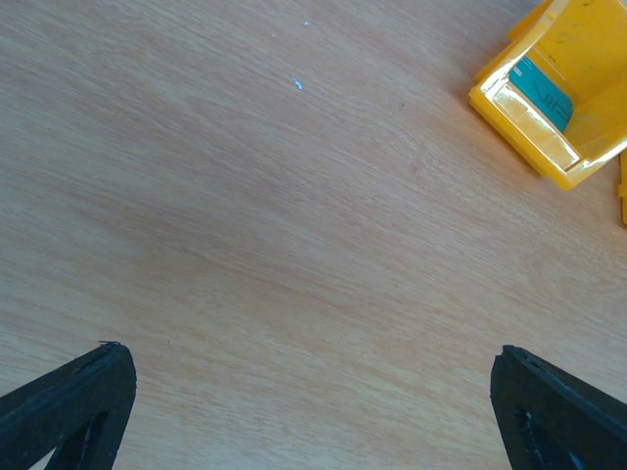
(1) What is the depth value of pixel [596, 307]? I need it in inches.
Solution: Looks like 13.1 inches.
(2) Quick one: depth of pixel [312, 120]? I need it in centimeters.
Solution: Around 27.7 centimeters.
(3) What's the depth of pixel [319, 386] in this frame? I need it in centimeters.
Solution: 22.4 centimeters from the camera.
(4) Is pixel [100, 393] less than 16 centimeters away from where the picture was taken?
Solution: yes
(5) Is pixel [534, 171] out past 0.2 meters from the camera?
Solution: yes
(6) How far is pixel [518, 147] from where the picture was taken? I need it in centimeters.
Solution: It's roughly 33.7 centimeters from the lens.
